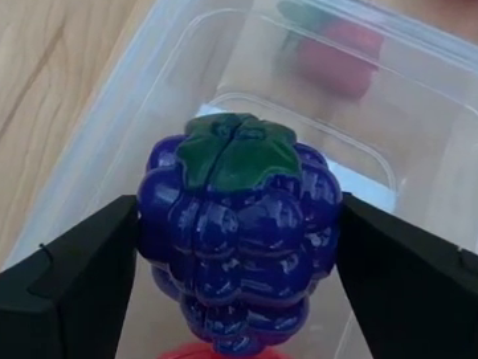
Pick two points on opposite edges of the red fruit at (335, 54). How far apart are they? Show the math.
True size: about 2.9 cm
Endpoints: (302, 40), (375, 71)
Size in the image = sqrt((375 - 302)^2 + (71 - 40)^2) = 79 px
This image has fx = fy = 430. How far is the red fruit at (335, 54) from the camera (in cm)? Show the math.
Distance from the camera = focal length * true size / size in the image = 430 * 2.9 / 79 = 15.8 cm
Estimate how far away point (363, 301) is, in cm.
8.7
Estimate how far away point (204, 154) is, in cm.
9.4
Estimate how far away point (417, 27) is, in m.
0.13
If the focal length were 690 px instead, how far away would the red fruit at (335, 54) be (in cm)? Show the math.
Distance from the camera = focal length * true size / size in the image = 690 * 2.9 / 79 = 25.3 cm
